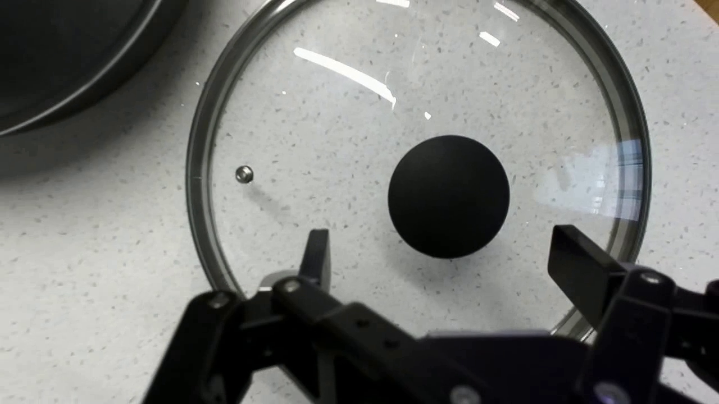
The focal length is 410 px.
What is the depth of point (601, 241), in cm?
26.8
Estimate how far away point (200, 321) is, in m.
0.10
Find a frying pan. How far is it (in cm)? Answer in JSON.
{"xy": [62, 51], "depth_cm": 23.1}
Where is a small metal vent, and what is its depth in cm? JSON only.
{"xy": [244, 175], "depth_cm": 23.1}
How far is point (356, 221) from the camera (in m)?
0.26
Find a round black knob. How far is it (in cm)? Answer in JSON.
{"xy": [449, 197], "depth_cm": 19.0}
